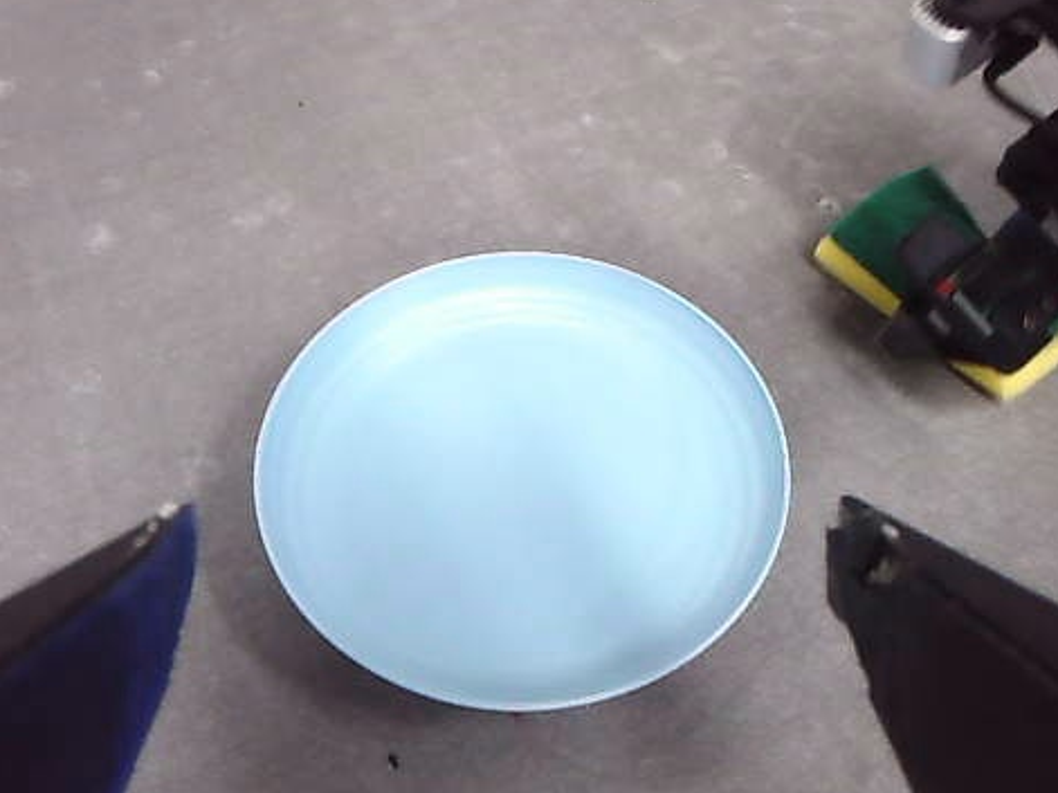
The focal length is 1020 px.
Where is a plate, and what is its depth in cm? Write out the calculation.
Pixel: (520, 475)
Edge pixels: (254, 481), (789, 481)
Apparent size = 789 - 254 = 535 px
True size ≈ 19.8 cm
Distance = focal length * true size / apparent size = 1020 * 19.8 / 535 = 37.7 cm
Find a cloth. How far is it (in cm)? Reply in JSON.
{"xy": [924, 223], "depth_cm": 40.4}
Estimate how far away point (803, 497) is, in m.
0.401
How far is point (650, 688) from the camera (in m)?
0.353
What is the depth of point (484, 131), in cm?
54.2
